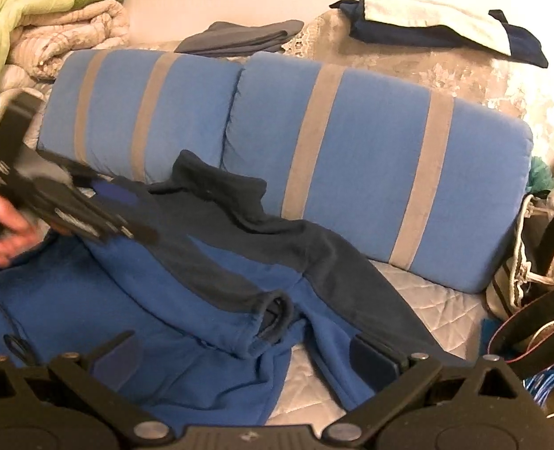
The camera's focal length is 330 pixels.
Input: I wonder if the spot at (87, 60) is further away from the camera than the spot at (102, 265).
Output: Yes
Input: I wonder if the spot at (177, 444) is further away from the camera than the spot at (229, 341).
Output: No
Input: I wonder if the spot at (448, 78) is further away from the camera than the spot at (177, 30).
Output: No
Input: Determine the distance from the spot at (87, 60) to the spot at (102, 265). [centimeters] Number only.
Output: 60.6
